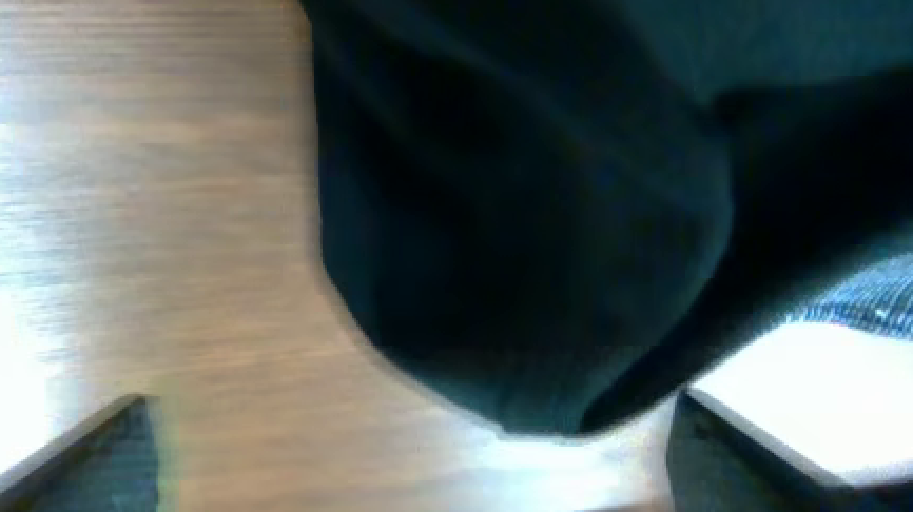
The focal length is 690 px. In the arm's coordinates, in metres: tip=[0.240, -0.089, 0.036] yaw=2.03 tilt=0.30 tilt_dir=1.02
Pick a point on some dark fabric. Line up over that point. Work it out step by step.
Dark fabric: pixel (703, 36)
Going straight down, the gripper lands at: (377, 221)
Gap right in the picture ≈ 0.055 m
Gap up in the picture ≈ 0.033 m
Picture right, in the arm's axes = (cos(yaw), sin(yaw)) = (cos(2.03), sin(2.03)) = (-0.443, 0.896)
Picture up, in the arm's axes = (-sin(yaw), cos(yaw)) = (-0.896, -0.443)
Move = gap right × picture right + gap up × picture up = 0.055 × (-0.443, 0.896) + 0.033 × (-0.896, -0.443) = (-0.054, 0.035) m
Goal = tip + move = (0.240, -0.089) + (-0.054, 0.035) = (0.186, -0.054) m
Distance to move = √((-0.054)² + 0.035²) = 0.064 m
Lined up already (within 0.02 m)? 0.064 ≥ 0.02, so no
